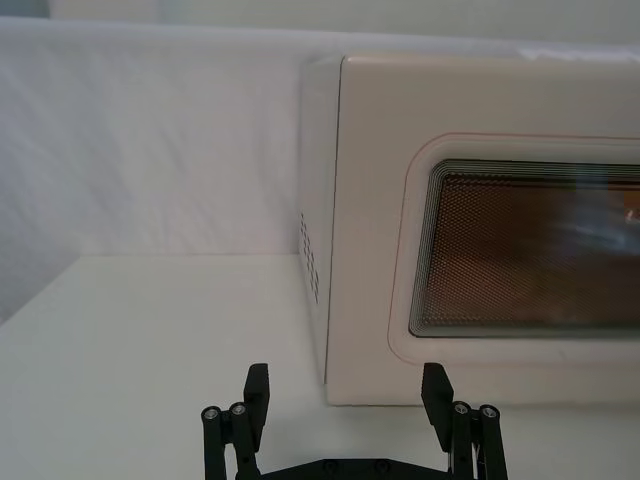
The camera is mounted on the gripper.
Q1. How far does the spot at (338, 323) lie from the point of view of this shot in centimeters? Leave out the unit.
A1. 26.2

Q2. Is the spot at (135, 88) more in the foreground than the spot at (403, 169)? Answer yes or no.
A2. no

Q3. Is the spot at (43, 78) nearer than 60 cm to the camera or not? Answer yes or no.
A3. yes

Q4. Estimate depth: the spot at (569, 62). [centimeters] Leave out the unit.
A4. 22.1

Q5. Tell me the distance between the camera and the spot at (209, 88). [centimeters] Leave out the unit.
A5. 47.8

